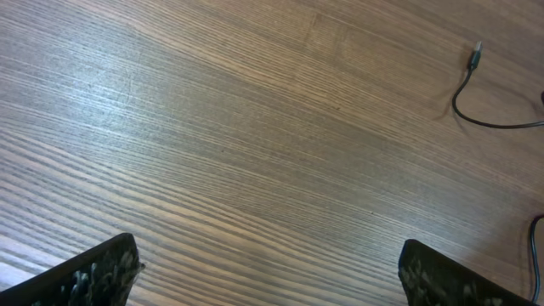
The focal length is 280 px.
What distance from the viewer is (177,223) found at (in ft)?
0.808

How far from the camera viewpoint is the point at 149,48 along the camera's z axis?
257 millimetres

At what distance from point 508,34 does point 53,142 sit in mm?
514

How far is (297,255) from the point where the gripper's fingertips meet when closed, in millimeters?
182

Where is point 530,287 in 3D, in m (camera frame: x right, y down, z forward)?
(0.292, 0.152, 0.310)

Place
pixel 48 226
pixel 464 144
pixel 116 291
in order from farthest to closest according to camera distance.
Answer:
pixel 464 144 → pixel 48 226 → pixel 116 291

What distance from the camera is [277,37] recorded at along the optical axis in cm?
28.3

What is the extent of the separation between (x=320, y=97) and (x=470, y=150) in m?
0.189

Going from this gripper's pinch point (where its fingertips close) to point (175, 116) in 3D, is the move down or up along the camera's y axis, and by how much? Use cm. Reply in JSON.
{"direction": "up", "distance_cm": 6.9}

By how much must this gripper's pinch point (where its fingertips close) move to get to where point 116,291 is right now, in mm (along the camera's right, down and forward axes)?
(-47, 9, -11)

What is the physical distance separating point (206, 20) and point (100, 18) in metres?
0.095

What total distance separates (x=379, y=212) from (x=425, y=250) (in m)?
0.214

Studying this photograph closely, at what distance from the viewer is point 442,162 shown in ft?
0.999

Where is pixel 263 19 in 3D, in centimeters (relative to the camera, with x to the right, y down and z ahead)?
(-1.0, -13.8, 28.2)

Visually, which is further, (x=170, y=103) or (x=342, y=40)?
(x=342, y=40)

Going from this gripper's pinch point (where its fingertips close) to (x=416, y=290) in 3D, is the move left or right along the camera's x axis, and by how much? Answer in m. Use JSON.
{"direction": "right", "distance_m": 0.046}

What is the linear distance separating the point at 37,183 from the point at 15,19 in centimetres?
14.4

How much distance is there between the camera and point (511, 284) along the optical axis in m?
0.305

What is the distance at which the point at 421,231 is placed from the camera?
0.291 m

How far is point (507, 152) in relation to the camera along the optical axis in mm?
323

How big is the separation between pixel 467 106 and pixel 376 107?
0.387ft

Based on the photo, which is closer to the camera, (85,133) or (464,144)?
(85,133)

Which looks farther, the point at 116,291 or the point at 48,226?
the point at 48,226

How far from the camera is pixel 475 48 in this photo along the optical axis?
33.0 cm

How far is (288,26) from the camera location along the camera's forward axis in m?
0.286

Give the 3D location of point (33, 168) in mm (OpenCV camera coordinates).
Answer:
(-201, 13, 229)

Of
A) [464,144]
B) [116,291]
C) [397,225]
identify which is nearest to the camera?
[116,291]
